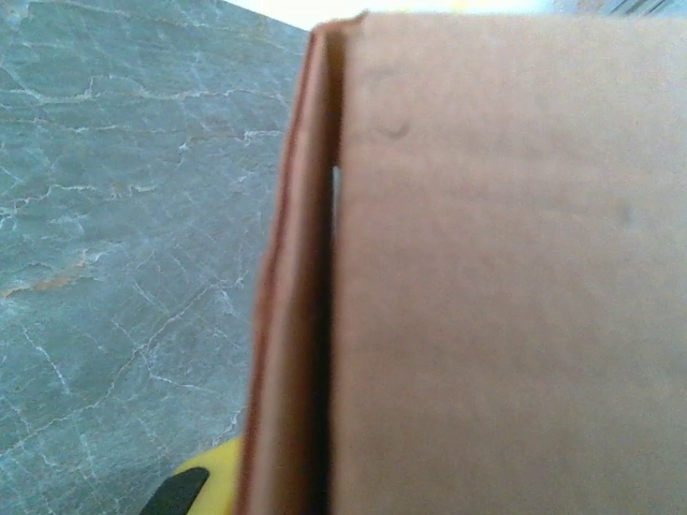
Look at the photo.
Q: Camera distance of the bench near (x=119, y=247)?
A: Maybe 19.8 centimetres.
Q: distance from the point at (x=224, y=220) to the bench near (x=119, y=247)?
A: It's about 6.0 centimetres.
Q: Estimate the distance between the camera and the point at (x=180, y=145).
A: Somewhere near 25.0 centimetres.
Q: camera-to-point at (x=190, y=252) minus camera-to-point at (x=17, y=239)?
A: Roughly 4.4 centimetres.
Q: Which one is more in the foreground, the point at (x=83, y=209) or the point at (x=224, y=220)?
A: Going with the point at (x=83, y=209).
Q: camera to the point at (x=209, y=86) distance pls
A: 29.2 centimetres.
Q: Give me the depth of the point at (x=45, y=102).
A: Estimated at 21.3 centimetres.
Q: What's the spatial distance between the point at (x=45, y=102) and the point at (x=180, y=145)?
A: Best guess: 6.8 centimetres.
